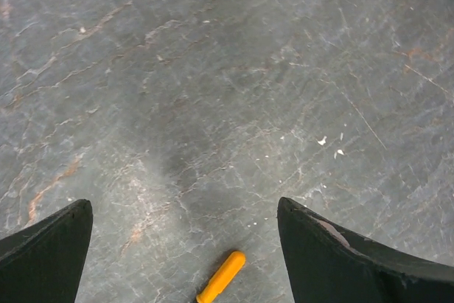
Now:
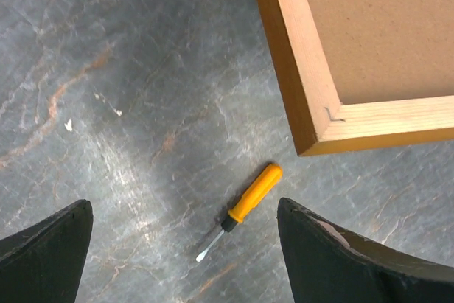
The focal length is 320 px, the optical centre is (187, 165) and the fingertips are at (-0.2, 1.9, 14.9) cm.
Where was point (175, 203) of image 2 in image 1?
[145, 289]
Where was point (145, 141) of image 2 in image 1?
[114, 235]
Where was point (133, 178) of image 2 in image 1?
[105, 267]
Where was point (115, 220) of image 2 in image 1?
out of view
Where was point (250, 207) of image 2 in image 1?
[216, 293]
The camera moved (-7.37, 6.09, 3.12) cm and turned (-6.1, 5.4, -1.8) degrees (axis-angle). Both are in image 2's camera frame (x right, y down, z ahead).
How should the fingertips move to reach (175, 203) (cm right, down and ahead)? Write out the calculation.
Same point in image 1: (145, 289)
Lens distortion: small
With the camera's turn undone = (145, 289) rotated by (6.1, -5.4, 1.8) degrees = (113, 251)
Shift in x = 113 − 175 = -62 px
Pixels from centre = 113 − 187 = -74 px
Depth = (focal length × move right − pixels from centre × move ahead) / shift = (320 × (-7.37) − (-74) × 3.12) / (-62) = (-2358.4 − (-230.88)) / (-62) = -2127.52 / (-62) = 34.3 cm
Right of the camera = (x − centre x) × depth / focal length = (175 − 187) × 34.3 / 320 = -1.3 cm
Down from the camera = (y − centre y) × depth / focal length = (203 − 165) × 34.3 / 320 = 4.1 cm
Offset = (right, down, depth) − fingertips = (-1.3, 4.1, 34.3) − (-0.2, 1.9, 14.9) = (-1.1, 2.2, 19.4) cm
Between the fingers? no
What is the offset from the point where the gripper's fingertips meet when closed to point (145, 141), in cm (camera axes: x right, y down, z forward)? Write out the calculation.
Same point in image 1: (114, 235)
Lens distortion: small
With the camera's turn undone = (114, 235) rotated by (6.1, -5.4, 1.8) degrees = (81, 199)
Shift in x = 81 − 145 = -64 px
Pixels from centre = 81 − 187 = -106 px
Depth = (focal length × move right − pixels from centre × move ahead) / shift = (320 × (-7.37) − (-106) × 3.12) / (-64) = (-2358.4 − (-330.72)) / (-64) = -2027.68 / (-64) = 31.7 cm
Right of the camera = (x − centre x) × depth / focal length = (145 − 187) × 31.7 / 320 = -4.2 cm
Down from the camera = (y − centre y) × depth / focal length = (141 − 165) × 31.7 / 320 = -2.4 cm
Offset = (right, down, depth) − fingertips = (-4.2, -2.4, 31.7) − (-0.2, 1.9, 14.9) = (-4.0, -4.3, 16.8) cm
Between the fingers? no
